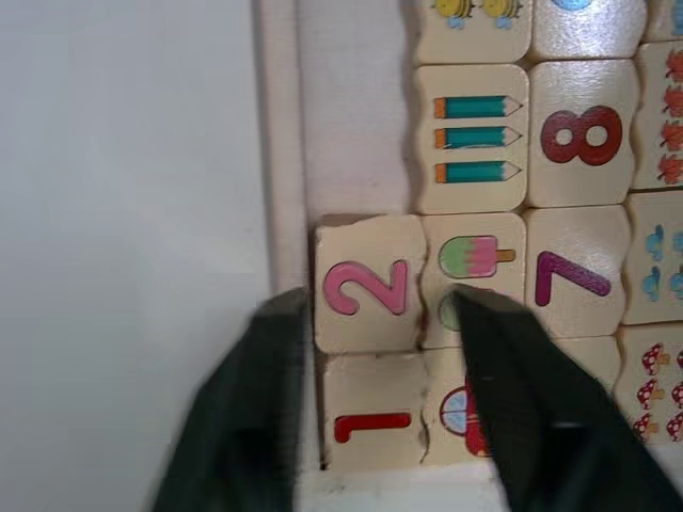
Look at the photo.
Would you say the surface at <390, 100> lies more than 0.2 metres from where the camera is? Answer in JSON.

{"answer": false}

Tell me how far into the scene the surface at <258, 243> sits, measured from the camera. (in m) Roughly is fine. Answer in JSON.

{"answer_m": 0.11}

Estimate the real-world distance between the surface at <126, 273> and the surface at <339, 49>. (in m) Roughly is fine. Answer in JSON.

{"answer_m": 0.08}

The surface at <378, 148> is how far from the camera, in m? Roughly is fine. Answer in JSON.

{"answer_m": 0.10}

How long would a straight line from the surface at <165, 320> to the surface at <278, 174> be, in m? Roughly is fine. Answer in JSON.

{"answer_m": 0.05}

